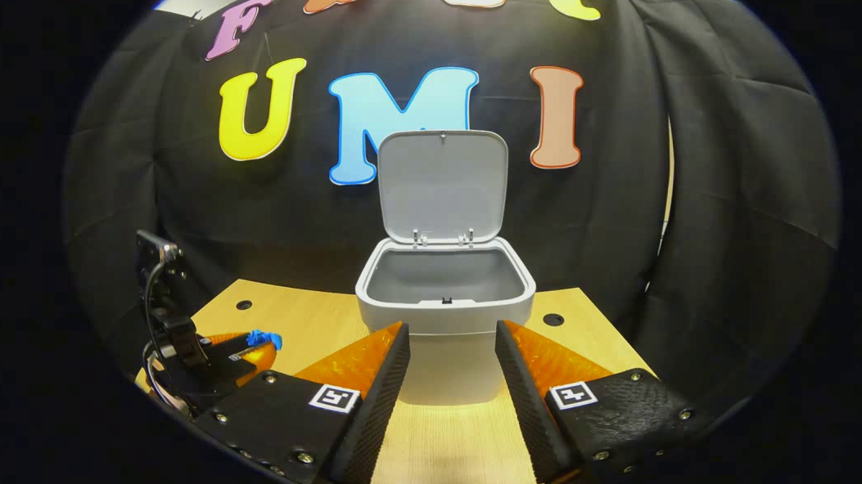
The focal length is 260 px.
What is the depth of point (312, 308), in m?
0.555
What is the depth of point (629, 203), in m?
0.579
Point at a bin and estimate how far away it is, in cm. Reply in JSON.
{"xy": [445, 354], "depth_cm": 25.5}
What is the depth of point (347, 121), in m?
0.511
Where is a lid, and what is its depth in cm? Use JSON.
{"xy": [442, 182], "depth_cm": 37.4}
